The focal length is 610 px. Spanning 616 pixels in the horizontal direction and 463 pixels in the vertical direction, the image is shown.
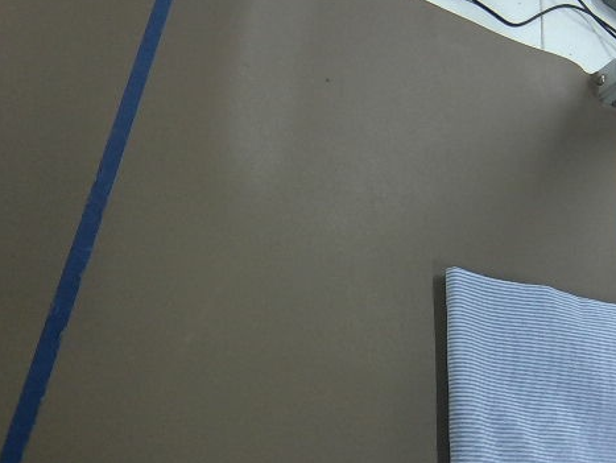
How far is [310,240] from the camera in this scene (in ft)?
1.242

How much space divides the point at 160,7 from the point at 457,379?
303 mm

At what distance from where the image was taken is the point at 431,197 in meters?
0.429

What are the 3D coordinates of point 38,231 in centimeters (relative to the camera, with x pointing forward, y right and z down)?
(31.9, -13.9, 0.0)

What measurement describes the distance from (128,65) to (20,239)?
0.128 metres

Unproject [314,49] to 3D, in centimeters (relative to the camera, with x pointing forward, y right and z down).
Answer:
(43.9, 0.5, -12.9)

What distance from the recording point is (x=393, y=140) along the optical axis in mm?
435

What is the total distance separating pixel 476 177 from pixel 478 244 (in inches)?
2.16

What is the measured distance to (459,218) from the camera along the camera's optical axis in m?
0.431

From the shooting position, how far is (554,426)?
387 mm

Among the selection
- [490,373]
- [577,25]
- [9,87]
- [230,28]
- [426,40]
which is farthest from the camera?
[577,25]

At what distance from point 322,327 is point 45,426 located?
0.506ft

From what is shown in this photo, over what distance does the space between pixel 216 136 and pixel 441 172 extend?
16.4 cm

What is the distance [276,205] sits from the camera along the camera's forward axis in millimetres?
379

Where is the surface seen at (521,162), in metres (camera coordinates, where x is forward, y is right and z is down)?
(0.475, 0.166, -0.053)

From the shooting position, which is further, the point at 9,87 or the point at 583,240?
the point at 583,240

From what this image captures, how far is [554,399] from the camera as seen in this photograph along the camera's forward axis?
39.7cm

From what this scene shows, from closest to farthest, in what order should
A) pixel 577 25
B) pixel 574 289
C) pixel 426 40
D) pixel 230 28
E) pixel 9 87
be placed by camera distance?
pixel 9 87 < pixel 230 28 < pixel 574 289 < pixel 426 40 < pixel 577 25

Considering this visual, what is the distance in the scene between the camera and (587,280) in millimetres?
455

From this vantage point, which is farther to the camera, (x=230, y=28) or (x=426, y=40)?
(x=426, y=40)

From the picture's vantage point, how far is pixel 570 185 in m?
0.488

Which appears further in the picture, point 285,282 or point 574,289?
point 574,289

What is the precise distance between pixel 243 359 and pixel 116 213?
0.106 meters
